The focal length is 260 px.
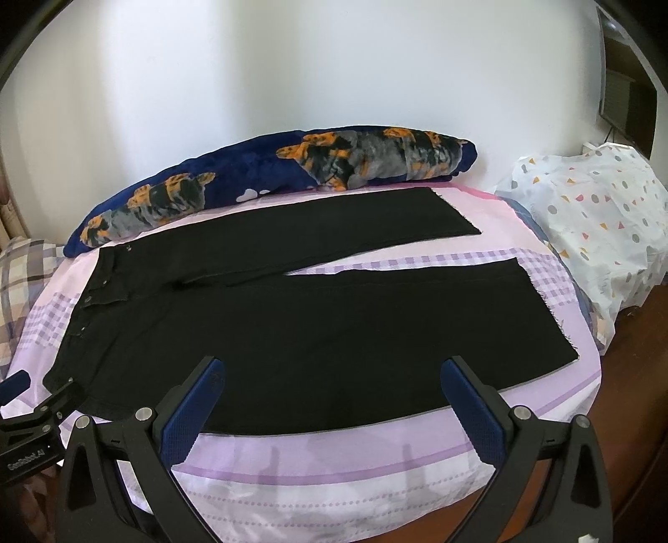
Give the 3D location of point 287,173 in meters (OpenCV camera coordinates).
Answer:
(-0.092, -0.221, 0.483)

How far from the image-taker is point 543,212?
0.54m

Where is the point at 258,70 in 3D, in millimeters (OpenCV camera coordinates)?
(-173, -490, 425)

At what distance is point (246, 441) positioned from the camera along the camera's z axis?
194 mm

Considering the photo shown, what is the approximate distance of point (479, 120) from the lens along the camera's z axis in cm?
54.9

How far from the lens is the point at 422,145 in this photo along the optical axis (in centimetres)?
49.2

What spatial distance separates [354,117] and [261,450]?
66.9cm

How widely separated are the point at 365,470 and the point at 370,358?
4.51 inches

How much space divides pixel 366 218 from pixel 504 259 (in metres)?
0.26

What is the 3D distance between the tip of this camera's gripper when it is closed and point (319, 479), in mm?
136

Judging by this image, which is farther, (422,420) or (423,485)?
(422,420)

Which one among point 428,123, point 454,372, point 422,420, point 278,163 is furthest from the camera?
point 428,123

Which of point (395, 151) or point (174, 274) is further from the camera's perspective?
point (395, 151)

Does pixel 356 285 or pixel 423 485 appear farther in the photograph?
pixel 356 285

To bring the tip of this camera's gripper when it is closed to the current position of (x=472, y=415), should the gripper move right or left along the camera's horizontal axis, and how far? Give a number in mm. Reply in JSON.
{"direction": "right", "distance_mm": 49}

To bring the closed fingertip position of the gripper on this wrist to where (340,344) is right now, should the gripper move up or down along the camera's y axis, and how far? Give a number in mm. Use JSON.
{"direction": "down", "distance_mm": 29}

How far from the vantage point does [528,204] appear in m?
0.59

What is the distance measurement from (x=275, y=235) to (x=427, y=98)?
536 millimetres

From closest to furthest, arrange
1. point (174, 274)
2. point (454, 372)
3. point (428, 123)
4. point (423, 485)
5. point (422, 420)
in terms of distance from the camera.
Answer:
point (454, 372) → point (423, 485) → point (422, 420) → point (174, 274) → point (428, 123)

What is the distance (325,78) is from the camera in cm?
46.3

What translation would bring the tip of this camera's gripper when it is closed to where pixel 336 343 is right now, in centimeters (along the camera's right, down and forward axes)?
(0.2, 2.8, 14.0)

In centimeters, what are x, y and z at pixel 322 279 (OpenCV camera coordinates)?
(-1.3, -0.4, 33.9)

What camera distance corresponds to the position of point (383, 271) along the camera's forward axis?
0.34 m

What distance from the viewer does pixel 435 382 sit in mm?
228

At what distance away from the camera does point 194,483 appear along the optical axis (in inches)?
6.14

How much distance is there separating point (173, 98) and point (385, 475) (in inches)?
31.33

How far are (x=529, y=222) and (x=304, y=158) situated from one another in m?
0.59
